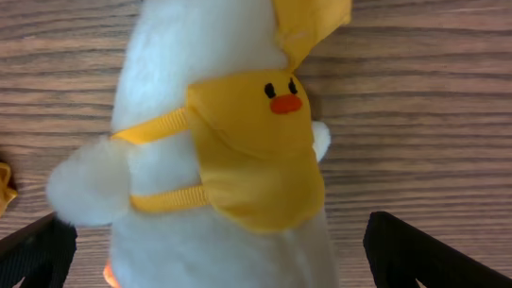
Distance and direction, both horizontal and vertical, from the gripper's aim to the white plush duck at x=218, y=137?
0.1 centimetres right, 3.7 centimetres up

